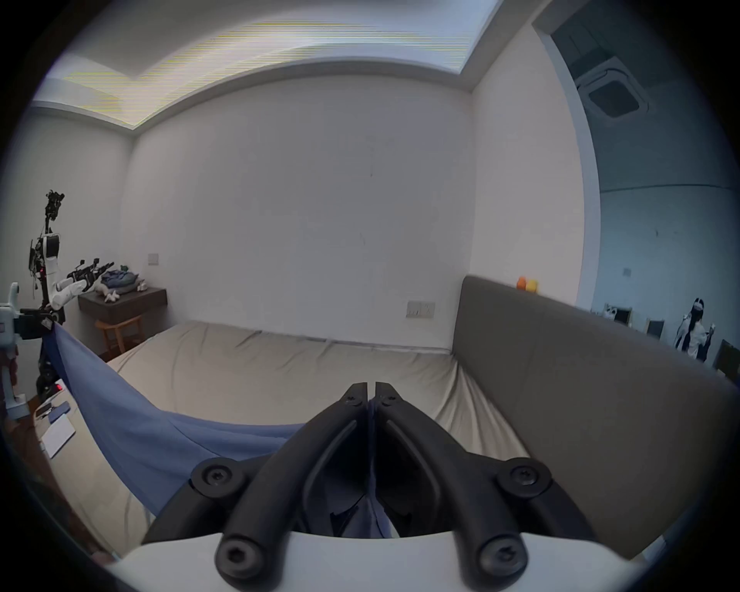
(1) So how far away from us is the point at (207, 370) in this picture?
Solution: Close to 0.833 metres.
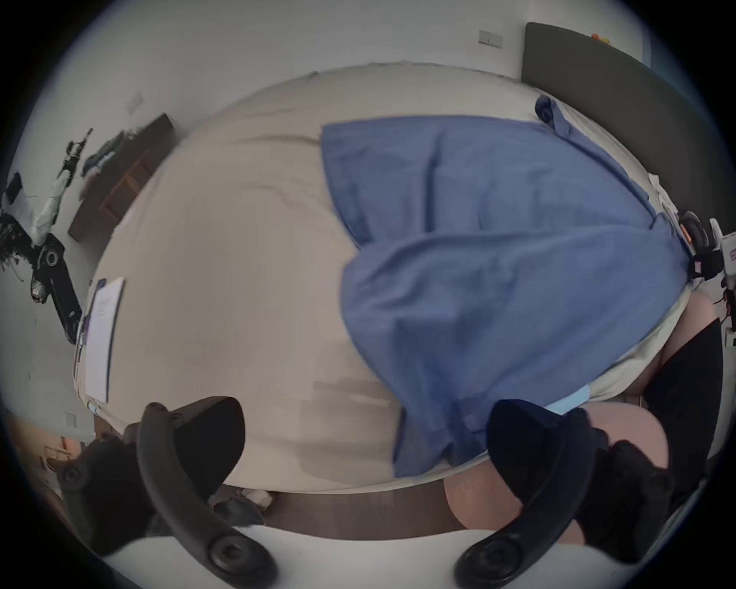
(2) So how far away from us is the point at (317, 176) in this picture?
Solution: Close to 0.212 metres.
